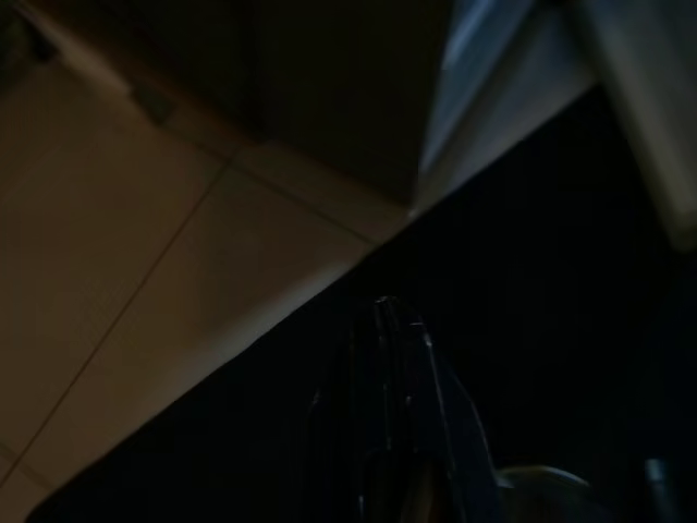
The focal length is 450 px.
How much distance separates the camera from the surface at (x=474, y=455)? 6.6 centimetres
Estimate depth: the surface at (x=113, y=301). 72.5 centimetres
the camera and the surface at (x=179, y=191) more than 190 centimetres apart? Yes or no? no
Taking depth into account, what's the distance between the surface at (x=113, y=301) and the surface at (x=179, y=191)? 21.6 centimetres
